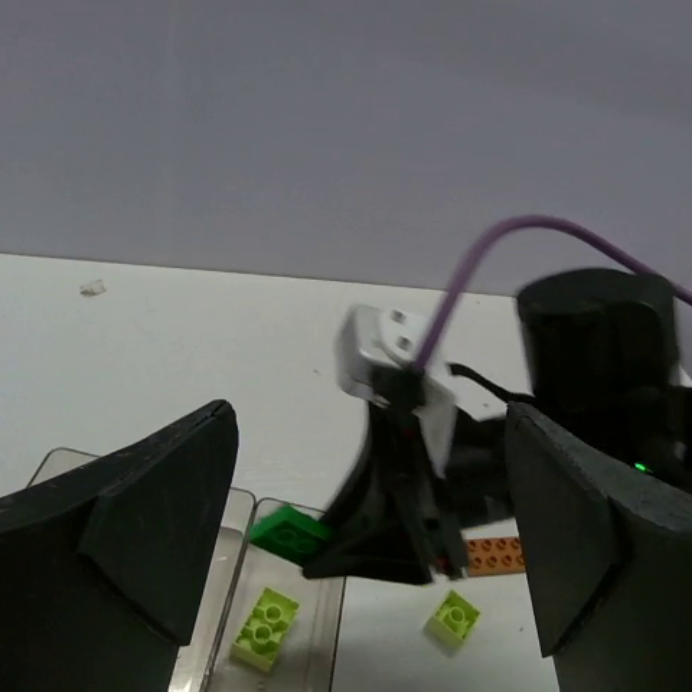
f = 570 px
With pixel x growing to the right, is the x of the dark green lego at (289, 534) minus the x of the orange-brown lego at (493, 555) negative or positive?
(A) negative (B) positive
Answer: (A)
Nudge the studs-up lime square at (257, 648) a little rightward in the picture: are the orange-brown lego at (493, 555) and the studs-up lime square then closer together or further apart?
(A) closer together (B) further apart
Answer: (A)
